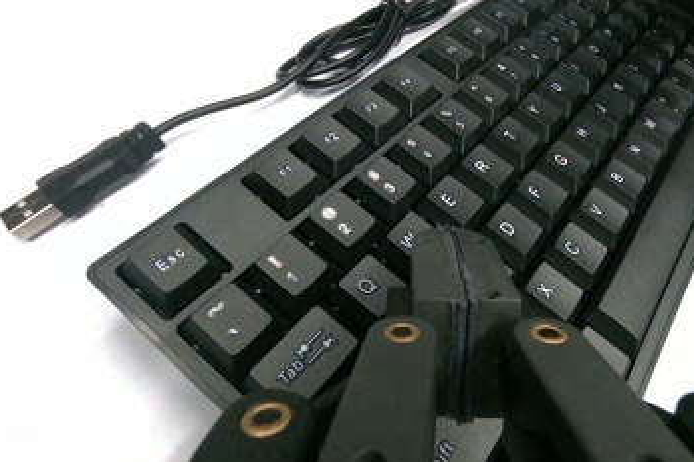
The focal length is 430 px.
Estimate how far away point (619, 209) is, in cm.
14.2
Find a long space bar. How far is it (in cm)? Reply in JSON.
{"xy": [619, 320], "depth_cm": 12.1}
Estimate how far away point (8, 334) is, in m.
0.107
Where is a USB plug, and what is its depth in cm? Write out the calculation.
Pixel: (84, 181)
Edges: (72, 164), (94, 202)
Span in the image = sqrt((94 - 72)^2 + (202 - 164)^2) = 44 px
Physical span ≈ 1.2 cm
Depth = focal length * physical span / span in the image = 430 * 1.2 / 44 = 11.7 cm
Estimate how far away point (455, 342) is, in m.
0.076
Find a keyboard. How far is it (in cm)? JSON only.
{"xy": [546, 131], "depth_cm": 15.6}
